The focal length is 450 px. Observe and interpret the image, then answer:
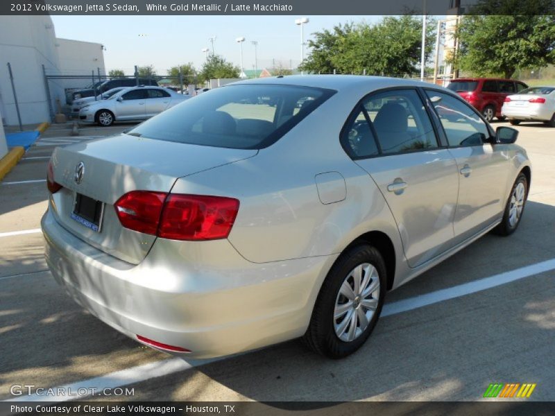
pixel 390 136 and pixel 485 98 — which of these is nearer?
pixel 390 136

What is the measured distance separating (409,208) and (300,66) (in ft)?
137

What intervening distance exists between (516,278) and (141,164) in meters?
3.40

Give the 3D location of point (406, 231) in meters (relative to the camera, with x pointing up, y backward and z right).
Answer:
(-0.16, -3.08, 0.88)

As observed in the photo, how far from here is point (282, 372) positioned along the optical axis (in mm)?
2742

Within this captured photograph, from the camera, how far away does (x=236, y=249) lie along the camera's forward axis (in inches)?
83.4

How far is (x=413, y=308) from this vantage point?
3504 millimetres

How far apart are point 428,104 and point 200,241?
2.38 m

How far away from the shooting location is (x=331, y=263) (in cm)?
249

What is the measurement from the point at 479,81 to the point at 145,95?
43.4ft

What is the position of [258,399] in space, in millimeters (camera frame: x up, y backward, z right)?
(-1067, -2529, -106)

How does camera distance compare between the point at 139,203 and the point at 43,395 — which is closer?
the point at 139,203

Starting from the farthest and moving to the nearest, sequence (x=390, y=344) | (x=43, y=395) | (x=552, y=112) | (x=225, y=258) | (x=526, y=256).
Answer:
(x=552, y=112) → (x=526, y=256) → (x=390, y=344) → (x=43, y=395) → (x=225, y=258)

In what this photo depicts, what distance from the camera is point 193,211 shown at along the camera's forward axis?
2.06 meters

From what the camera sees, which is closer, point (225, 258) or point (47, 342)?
point (225, 258)

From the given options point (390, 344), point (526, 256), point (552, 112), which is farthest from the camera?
point (552, 112)

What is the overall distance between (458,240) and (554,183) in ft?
16.4

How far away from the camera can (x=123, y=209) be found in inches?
86.9

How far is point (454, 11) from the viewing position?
105ft

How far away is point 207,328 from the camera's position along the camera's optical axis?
6.95 ft

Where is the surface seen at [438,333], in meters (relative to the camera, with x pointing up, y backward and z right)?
(-0.87, -3.14, 1.12)

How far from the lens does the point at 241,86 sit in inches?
137

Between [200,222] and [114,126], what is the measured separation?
56.7 ft
